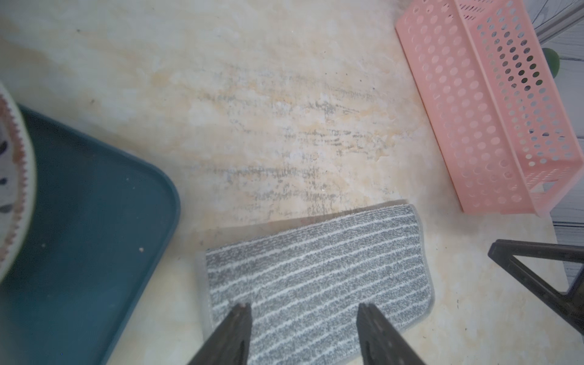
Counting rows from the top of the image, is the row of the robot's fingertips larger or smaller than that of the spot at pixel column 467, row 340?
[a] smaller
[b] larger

[a] smaller

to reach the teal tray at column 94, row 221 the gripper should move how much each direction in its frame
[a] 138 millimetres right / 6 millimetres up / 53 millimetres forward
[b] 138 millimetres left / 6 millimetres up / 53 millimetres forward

[b] 138 millimetres left / 6 millimetres up / 53 millimetres forward

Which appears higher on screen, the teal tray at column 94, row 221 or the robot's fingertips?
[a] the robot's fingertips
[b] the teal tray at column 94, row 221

[b] the teal tray at column 94, row 221

